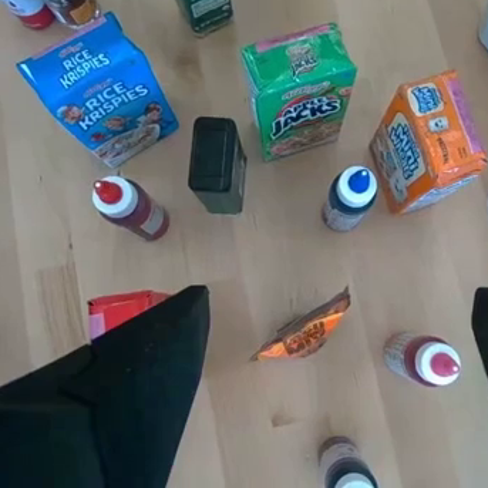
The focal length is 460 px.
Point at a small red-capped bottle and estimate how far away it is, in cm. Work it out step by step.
Position in the image: (125, 205)
Endpoints: (121, 225), (140, 187)
Span in pixels = sqrt((140 - 121)**2 + (225 - 187)**2) = 42 px
Actual span ~ 3.1 cm
Distance from the camera = focal length * actual span / span in pixels = 460 * 3.1 / 42 = 34.0 cm
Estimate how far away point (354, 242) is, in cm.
41.7
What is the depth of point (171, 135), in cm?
42.9
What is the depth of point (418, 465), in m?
0.384
